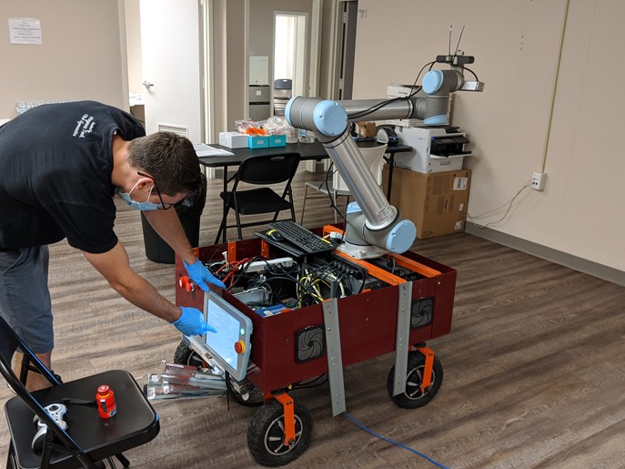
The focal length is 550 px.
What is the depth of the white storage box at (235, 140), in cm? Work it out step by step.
Edges: (218, 140), (248, 140)
Real size ~ 23.5 cm
Size in the image = 248 - 218 = 30 px
Distance = focal length * real size / size in the image = 550 * 23.5 / 30 = 430.8 cm
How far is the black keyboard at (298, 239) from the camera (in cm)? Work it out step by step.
Edges: (273, 223), (326, 252)
Real size ~ 27.0 cm
Size in the image = sqrt((326 - 273)**2 + (252 - 223)**2) = 60 px
Distance = focal length * real size / size in the image = 550 * 27.0 / 60 = 247.5 cm
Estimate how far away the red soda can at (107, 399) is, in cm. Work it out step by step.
Edges: (102, 384), (108, 419)
Real size ~ 10.6 cm
Size in the image = sqrt((108 - 102)**2 + (419 - 384)**2) = 36 px
Distance = focal length * real size / size in the image = 550 * 10.6 / 36 = 161.9 cm
